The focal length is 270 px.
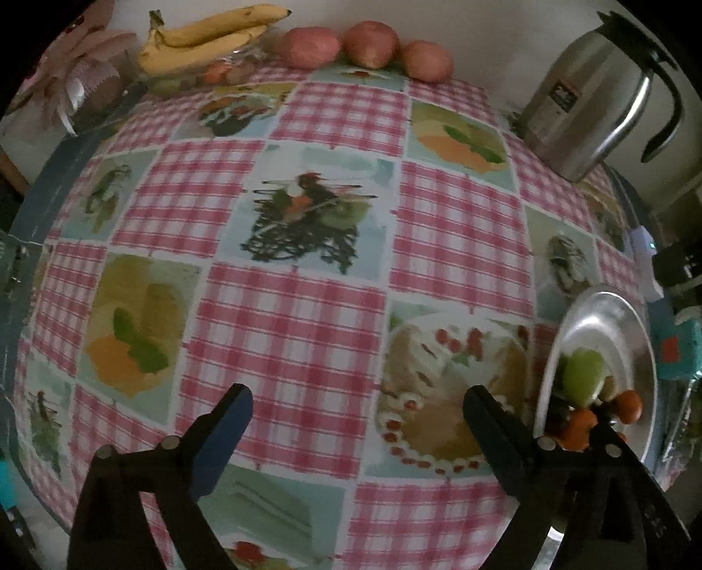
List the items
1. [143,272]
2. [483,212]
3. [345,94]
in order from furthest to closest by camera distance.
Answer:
[345,94] → [483,212] → [143,272]

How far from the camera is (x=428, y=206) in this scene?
197mm

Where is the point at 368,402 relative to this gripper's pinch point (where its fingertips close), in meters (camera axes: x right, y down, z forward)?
(0.008, 0.022, 0.026)

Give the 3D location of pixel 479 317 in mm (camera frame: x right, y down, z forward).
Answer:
(88, 6, 178)

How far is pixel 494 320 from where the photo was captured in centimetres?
17.9

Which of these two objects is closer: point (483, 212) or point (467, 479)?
point (467, 479)

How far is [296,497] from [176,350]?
0.407 feet

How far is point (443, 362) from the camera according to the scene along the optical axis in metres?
0.168

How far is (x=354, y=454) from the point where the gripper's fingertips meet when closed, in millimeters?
57

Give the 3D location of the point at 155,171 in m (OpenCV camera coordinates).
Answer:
(-0.197, -0.135, 0.185)

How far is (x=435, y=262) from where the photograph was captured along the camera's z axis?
185 mm

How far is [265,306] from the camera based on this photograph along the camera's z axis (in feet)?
0.545

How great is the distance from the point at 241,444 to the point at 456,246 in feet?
0.669

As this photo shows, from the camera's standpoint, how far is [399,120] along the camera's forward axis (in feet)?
0.730

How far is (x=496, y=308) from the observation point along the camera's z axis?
18.1 centimetres

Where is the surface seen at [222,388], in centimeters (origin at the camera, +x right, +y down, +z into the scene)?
(-8.3, 5.0, 14.9)

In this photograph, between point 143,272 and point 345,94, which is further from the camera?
point 345,94

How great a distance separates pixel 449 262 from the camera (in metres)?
0.187

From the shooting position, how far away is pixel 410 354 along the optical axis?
167 mm

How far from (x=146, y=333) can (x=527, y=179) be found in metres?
0.379

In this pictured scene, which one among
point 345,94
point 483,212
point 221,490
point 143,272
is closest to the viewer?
point 221,490

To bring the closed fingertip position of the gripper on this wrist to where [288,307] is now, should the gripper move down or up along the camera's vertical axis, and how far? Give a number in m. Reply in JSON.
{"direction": "up", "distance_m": 0.036}

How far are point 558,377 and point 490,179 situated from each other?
0.625ft

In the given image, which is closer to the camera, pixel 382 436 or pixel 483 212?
pixel 382 436

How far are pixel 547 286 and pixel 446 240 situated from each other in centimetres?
10.5

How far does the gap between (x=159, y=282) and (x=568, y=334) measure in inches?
12.97

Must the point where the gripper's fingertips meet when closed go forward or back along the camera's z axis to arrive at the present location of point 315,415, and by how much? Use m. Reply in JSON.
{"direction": "forward", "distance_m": 0.021}
